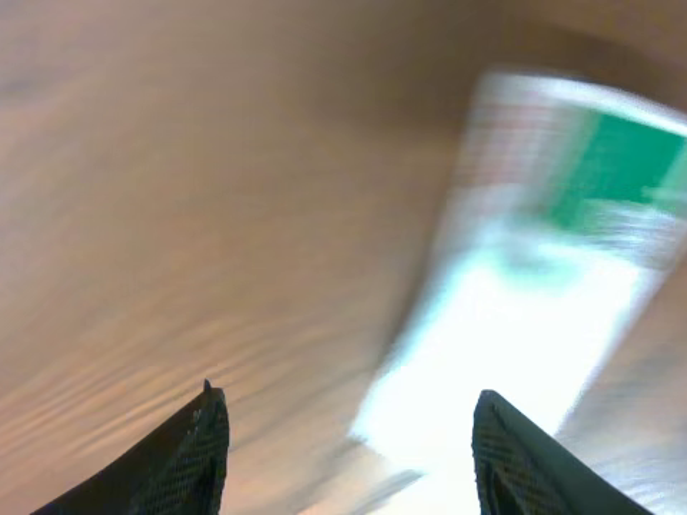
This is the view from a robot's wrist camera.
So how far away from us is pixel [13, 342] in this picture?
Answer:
28.2 centimetres from the camera.
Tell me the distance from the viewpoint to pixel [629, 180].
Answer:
Somewhere near 14.6 centimetres.
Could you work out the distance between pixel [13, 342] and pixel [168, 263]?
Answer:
Around 13.7 centimetres.
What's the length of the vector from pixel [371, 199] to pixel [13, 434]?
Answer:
Just about 28.5 centimetres.
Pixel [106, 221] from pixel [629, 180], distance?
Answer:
Close to 23.1 centimetres.
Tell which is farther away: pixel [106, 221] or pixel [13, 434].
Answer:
Pixel [13, 434] is farther.
